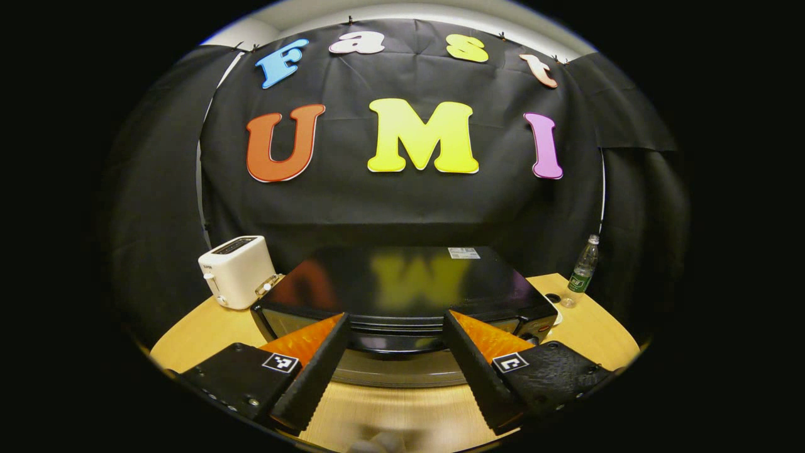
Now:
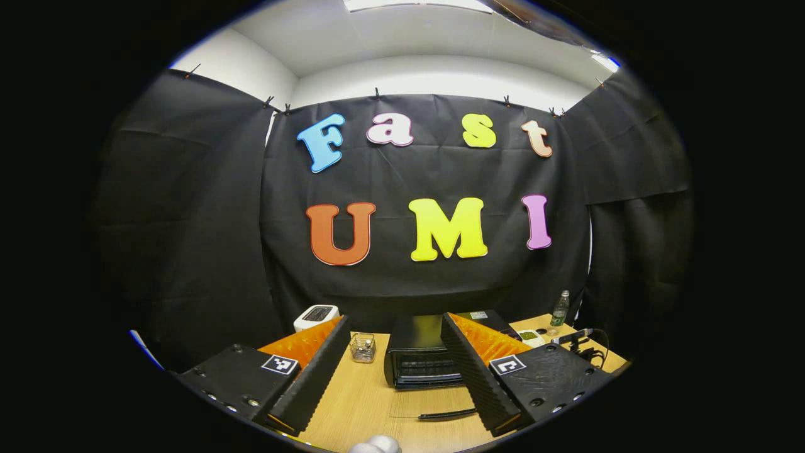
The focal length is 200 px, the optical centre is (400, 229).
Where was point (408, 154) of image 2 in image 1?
[376, 60]
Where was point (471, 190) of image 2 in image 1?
[457, 96]
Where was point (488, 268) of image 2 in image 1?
[480, 193]
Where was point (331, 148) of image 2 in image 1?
[288, 64]
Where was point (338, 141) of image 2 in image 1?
[297, 57]
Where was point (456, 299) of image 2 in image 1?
[432, 232]
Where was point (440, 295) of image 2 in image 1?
[409, 225]
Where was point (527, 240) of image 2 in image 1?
[532, 163]
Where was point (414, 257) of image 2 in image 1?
[371, 166]
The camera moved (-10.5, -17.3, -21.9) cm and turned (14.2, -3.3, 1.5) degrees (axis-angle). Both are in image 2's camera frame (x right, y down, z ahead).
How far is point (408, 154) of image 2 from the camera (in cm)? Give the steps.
Same point in image 1: (376, 60)
Lens distortion: too large to triangulate
Depth by eye: about 80.5 cm
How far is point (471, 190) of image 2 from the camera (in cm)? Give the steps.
Same point in image 1: (457, 96)
Lens distortion: too large to triangulate
Depth by eye: about 80.4 cm
